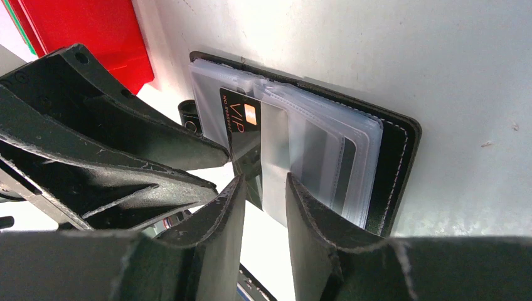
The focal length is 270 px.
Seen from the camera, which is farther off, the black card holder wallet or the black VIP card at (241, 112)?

The farther one is the black VIP card.

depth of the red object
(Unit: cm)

Roughly 23.2 cm.

